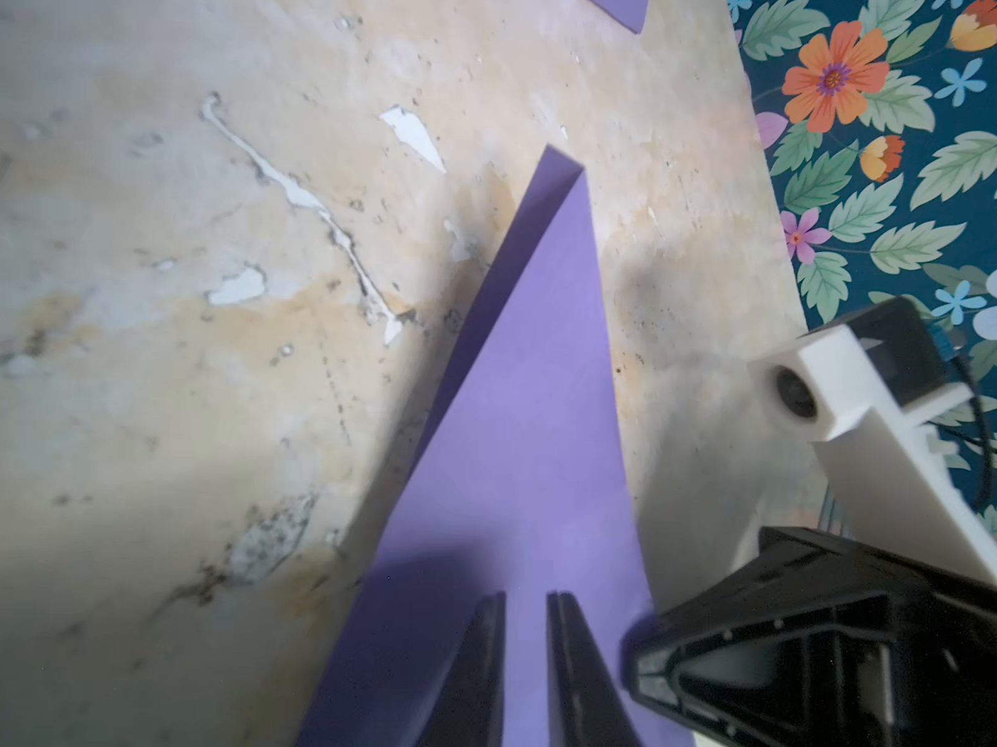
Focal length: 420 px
For the fingers to point straight at the purple paper at column 513, row 509, how much horizontal and vertical travel is needed? 0.006 m to the left and 0.008 m up
How much reach is still needed along the approach axis to get level with the purple paper at column 513, row 509? 0.023 m
